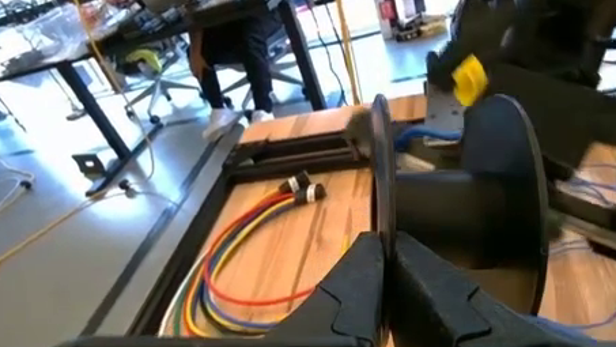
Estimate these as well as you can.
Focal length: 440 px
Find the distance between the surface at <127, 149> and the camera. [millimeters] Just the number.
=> 3078
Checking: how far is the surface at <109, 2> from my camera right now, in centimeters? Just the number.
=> 286.4
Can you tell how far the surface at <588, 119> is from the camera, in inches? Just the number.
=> 7.0
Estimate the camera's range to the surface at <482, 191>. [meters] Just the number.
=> 0.133
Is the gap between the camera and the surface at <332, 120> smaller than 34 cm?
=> No
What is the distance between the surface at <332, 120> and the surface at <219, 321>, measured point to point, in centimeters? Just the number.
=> 38.6
